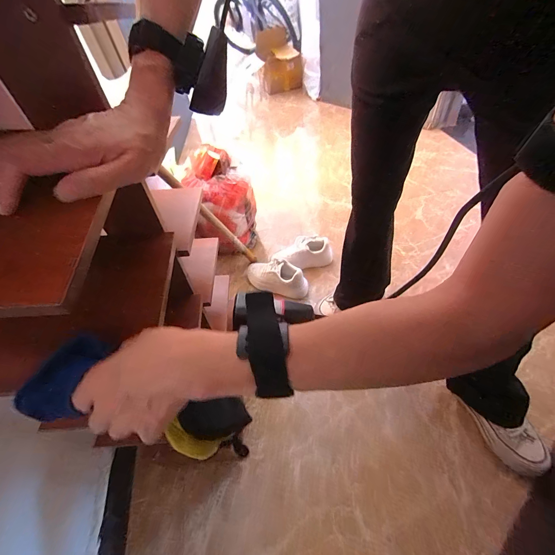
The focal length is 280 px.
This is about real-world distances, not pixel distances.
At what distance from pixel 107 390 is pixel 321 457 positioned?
0.64 m

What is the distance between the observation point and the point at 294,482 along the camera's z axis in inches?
26.38

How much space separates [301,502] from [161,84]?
803 mm

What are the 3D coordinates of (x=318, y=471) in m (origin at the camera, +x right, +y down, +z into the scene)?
(0.099, 0.463, 0.681)

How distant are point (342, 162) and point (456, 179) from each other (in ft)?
1.77

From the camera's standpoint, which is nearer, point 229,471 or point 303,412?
point 229,471

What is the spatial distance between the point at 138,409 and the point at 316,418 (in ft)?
2.09

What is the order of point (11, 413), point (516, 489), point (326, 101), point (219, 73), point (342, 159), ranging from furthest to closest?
point (326, 101), point (342, 159), point (516, 489), point (11, 413), point (219, 73)

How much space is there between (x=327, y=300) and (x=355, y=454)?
42.5 cm

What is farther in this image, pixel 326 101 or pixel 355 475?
pixel 326 101

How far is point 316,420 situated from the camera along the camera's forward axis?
74.3 centimetres

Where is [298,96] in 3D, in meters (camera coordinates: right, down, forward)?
(0.178, -1.531, 2.406)

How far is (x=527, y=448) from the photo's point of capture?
2.062 ft

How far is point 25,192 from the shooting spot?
20.4 centimetres

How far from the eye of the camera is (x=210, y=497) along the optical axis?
0.66 m

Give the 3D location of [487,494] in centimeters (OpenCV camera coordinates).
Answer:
(45.9, 47.3, 62.2)

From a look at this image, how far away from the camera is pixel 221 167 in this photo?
95.2cm

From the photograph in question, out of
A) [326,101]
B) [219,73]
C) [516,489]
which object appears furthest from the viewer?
[326,101]

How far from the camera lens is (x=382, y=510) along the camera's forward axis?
0.63 metres

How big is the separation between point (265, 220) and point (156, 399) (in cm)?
114.7

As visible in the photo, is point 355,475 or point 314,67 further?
point 314,67

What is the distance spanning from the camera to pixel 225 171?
95.0 centimetres

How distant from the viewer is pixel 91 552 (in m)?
0.54
